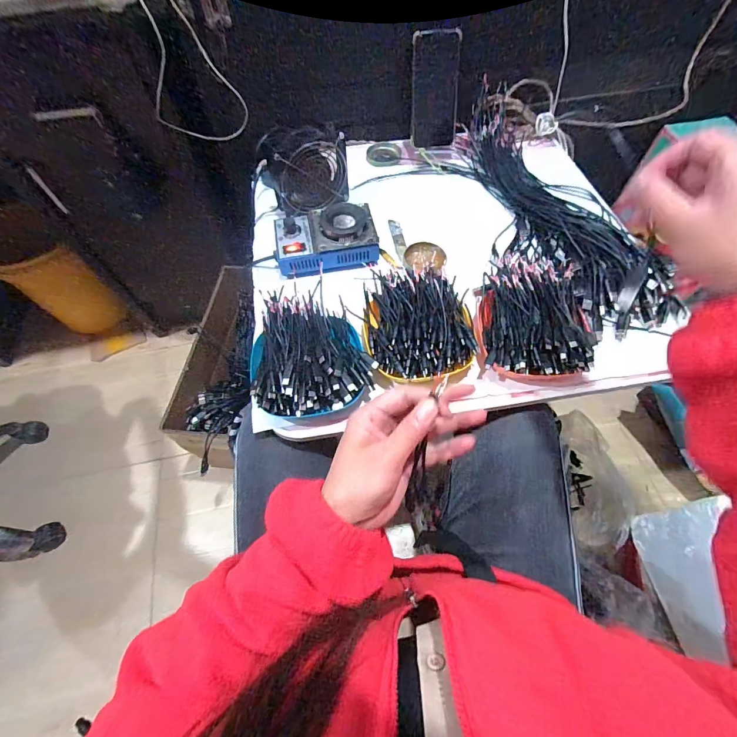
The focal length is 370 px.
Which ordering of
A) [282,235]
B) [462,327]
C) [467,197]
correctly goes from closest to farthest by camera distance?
[462,327]
[282,235]
[467,197]

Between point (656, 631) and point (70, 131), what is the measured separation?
4.056ft

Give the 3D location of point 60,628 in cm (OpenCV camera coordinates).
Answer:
(-64.9, 54.8, 78.8)

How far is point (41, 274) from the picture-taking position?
97.5cm

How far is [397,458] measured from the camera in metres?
0.282

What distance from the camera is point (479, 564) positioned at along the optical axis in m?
0.437

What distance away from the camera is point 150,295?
105.6 centimetres

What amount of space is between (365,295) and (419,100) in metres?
0.418

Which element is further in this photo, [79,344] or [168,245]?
[79,344]

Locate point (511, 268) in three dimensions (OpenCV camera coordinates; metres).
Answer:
(0.189, -0.133, 0.495)

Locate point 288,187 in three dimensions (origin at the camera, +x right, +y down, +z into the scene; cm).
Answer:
(-13.0, -29.4, 60.9)

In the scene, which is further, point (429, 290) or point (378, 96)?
point (378, 96)

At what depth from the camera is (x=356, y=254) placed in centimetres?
54.9

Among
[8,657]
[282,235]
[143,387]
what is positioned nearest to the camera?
[282,235]

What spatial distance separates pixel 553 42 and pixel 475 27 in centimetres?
14.4

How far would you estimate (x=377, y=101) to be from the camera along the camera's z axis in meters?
0.671

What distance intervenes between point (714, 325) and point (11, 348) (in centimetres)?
165.7

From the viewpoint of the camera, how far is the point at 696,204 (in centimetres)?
25.5

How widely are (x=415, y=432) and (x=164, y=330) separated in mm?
1057

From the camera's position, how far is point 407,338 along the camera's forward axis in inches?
17.56

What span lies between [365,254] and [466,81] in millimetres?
411

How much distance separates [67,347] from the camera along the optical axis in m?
1.114

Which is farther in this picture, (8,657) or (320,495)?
(8,657)
